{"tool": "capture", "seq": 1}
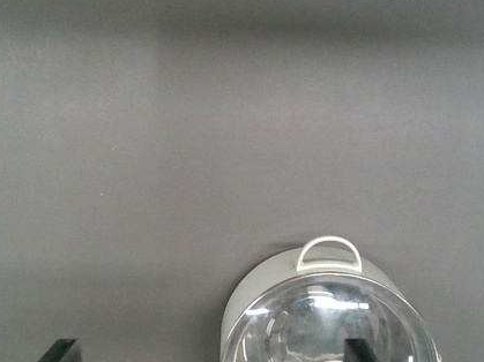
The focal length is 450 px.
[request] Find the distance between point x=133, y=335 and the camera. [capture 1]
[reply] Roughly 61 cm.
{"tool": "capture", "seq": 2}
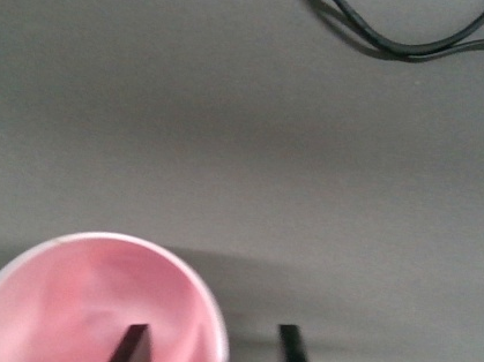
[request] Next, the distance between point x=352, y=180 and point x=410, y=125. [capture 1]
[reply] Roughly 10 cm.
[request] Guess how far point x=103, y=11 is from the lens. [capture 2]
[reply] Roughly 22 cm.
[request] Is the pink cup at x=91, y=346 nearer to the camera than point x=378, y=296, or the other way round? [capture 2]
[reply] The pink cup at x=91, y=346.
